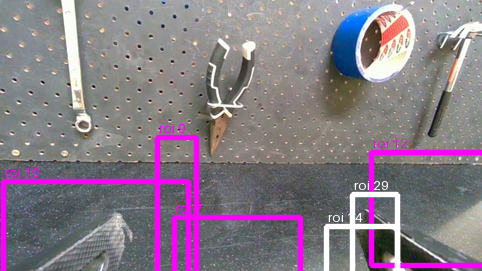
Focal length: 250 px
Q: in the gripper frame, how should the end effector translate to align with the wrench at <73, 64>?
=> left by 19.7 cm; up by 2.5 cm
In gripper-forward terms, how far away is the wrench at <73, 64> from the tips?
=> 19.9 cm
